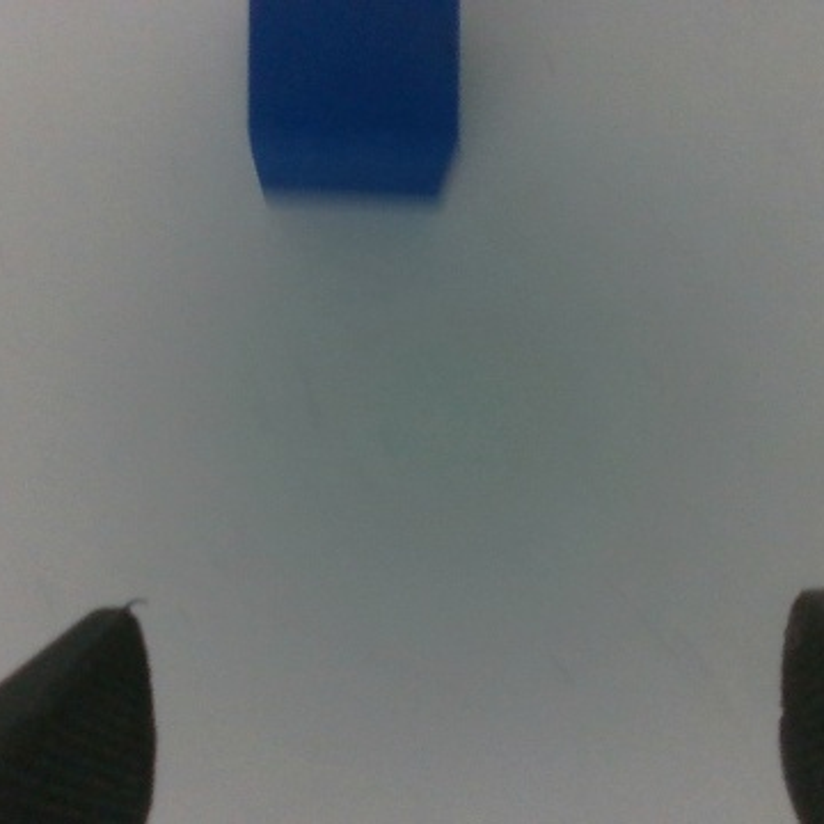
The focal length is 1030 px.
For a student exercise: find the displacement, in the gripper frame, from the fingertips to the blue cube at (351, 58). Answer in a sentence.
In the end effector's own frame, reaching the blue cube at (351, 58) takes a move of 2.3 cm left, 5.7 cm up and 17.0 cm forward.

